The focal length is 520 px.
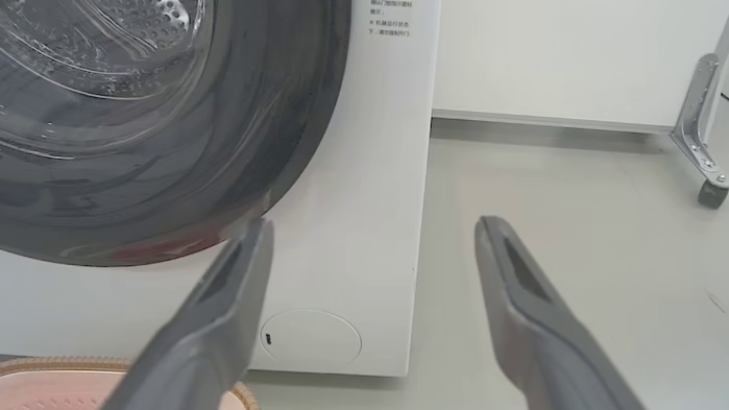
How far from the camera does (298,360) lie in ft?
1.92

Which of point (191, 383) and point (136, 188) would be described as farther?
point (136, 188)

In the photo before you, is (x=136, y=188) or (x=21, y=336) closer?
(x=136, y=188)

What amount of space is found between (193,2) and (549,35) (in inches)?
29.77

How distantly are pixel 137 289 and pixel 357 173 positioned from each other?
0.888 ft

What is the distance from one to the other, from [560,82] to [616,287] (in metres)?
0.45

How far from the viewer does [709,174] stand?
3.032 feet

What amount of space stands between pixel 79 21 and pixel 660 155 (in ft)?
3.64

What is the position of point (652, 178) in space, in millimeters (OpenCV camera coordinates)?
(589, -54, 1025)

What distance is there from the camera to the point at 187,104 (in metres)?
0.41

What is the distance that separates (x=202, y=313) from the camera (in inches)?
3.23

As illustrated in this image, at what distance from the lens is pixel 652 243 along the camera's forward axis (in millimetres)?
845

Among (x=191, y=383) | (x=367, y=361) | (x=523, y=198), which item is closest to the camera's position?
(x=191, y=383)

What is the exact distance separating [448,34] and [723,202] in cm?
61.8

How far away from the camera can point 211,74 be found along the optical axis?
1.298 ft

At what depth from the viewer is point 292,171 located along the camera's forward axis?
0.42m

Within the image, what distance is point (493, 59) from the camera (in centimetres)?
99.9

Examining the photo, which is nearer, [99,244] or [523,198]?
[99,244]

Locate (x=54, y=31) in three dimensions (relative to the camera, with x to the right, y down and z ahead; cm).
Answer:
(-25.9, -14.5, 44.5)

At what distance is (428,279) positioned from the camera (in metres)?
0.78

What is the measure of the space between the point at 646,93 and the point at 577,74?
0.482 feet

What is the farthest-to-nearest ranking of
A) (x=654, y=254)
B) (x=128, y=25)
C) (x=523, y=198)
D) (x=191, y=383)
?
(x=523, y=198)
(x=654, y=254)
(x=128, y=25)
(x=191, y=383)

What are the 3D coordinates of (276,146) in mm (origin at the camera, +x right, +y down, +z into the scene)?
(-68, -45, 405)
